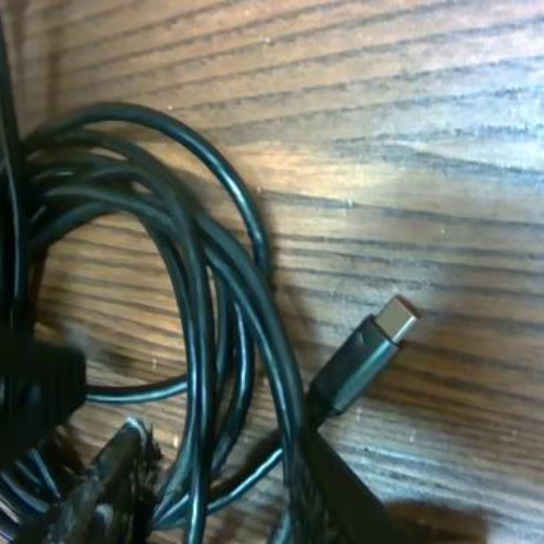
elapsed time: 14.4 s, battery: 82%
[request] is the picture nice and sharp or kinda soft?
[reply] It's a bit soft and grainy, with a bright sheen toward the upper right.
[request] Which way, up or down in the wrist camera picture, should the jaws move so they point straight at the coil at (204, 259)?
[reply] up
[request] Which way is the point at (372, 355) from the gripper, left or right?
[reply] right
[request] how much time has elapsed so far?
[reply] 14.4 s have elapsed.
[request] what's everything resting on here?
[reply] a brown wood-grain surface
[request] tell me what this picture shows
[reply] A coiled black cable with a metal-tipped connector lies on a wood-grain surface, with dark gripper parts along the edge.
